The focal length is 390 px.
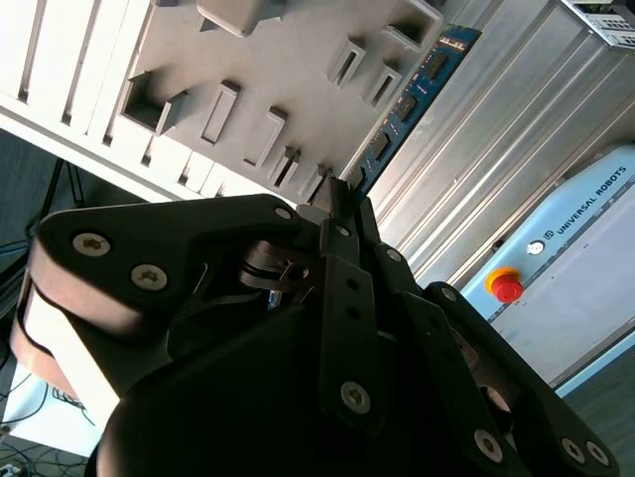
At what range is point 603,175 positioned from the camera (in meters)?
0.356

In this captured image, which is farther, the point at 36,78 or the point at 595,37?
the point at 36,78

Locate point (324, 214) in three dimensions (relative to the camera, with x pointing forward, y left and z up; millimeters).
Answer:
(144, -3, 8)

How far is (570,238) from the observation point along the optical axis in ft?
1.286

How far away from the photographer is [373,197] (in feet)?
1.337

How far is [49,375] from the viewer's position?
0.087 metres

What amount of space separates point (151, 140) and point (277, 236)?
32.5 centimetres

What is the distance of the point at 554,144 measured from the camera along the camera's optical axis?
1.234 ft

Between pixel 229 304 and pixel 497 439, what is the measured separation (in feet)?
0.247

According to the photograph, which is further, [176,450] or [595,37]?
[595,37]

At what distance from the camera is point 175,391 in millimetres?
61

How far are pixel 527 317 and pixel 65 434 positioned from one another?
2.058 m

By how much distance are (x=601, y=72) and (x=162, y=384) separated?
0.427 m

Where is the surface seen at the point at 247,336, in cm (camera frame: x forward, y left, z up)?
(7.7, 1.4, -2.0)

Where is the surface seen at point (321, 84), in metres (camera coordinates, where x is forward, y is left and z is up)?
(0.346, -0.005, 0.133)

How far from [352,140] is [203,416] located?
338 millimetres

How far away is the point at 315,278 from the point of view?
0.105m

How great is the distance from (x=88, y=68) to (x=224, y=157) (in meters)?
0.141

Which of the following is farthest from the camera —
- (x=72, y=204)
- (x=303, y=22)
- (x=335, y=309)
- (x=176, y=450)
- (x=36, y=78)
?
(x=72, y=204)

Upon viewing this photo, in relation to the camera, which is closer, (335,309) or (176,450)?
(176,450)

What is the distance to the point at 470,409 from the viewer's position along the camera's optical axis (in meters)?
0.077

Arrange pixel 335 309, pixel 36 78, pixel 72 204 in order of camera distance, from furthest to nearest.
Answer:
pixel 72 204 → pixel 36 78 → pixel 335 309

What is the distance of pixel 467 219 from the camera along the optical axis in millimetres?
419
